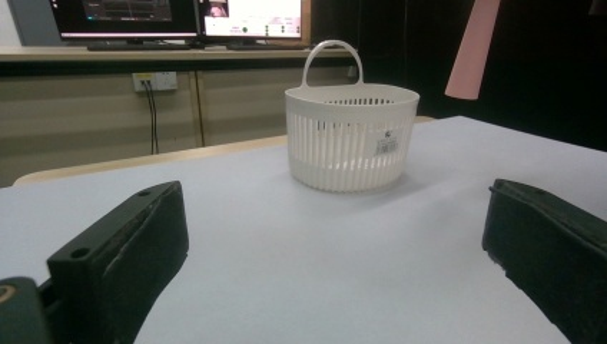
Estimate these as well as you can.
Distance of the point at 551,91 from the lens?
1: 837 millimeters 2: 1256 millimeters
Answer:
1
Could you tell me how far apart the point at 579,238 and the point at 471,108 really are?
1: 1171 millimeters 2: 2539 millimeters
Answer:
1
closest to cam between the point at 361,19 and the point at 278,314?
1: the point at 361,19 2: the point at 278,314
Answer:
2
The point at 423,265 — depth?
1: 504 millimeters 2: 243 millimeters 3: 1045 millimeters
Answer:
2
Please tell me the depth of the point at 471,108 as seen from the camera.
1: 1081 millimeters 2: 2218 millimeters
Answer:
1
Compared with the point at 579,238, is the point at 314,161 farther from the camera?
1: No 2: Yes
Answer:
2
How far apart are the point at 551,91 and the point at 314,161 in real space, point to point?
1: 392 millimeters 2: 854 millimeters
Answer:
2
